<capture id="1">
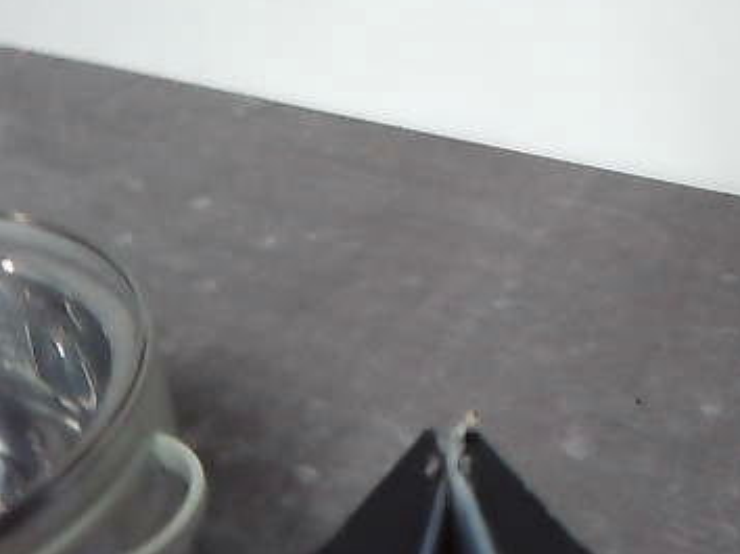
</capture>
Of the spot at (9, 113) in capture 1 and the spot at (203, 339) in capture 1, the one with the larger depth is the spot at (9, 113) in capture 1.
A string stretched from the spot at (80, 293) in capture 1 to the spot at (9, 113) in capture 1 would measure 53cm.
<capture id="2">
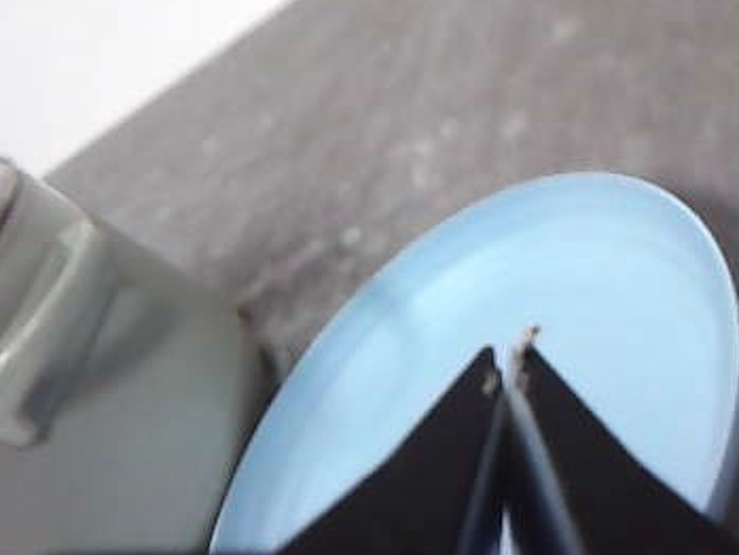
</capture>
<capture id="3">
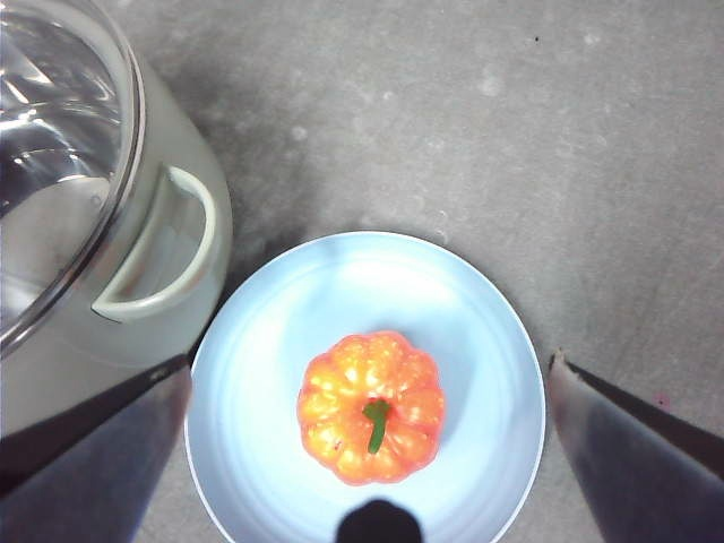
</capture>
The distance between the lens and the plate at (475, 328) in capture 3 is 31cm.
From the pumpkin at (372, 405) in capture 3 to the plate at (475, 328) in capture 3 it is 9cm.
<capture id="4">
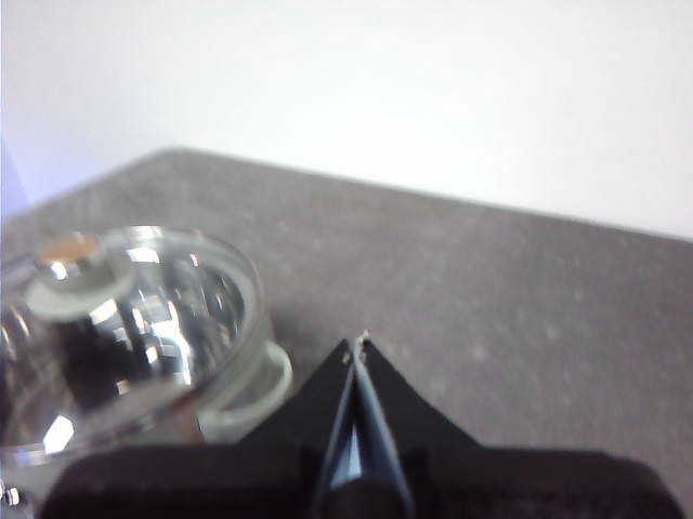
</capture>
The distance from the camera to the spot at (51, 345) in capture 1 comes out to 44cm.
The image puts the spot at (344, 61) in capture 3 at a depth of 40cm.
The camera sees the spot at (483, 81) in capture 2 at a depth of 48cm.
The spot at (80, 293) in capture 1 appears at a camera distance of 42cm.
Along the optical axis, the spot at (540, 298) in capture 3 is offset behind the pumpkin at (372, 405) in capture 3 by 7cm.
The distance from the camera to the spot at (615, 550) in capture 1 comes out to 45cm.
